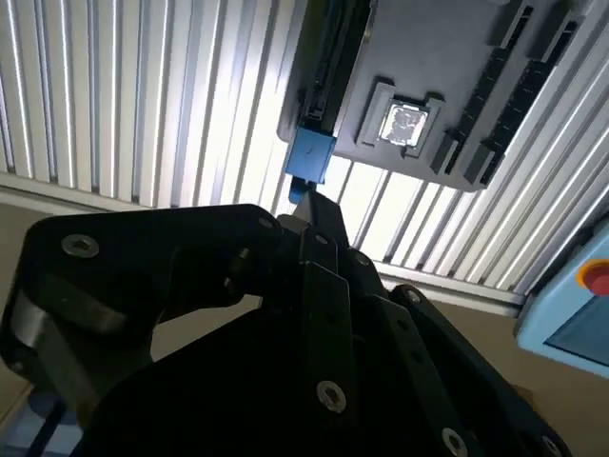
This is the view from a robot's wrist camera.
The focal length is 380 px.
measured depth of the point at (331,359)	71 mm
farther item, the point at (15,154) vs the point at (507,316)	the point at (507,316)
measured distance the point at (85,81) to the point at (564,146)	443 mm
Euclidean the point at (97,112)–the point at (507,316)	508 mm
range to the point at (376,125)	328 mm
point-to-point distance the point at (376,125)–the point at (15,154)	345 mm
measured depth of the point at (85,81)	326 mm
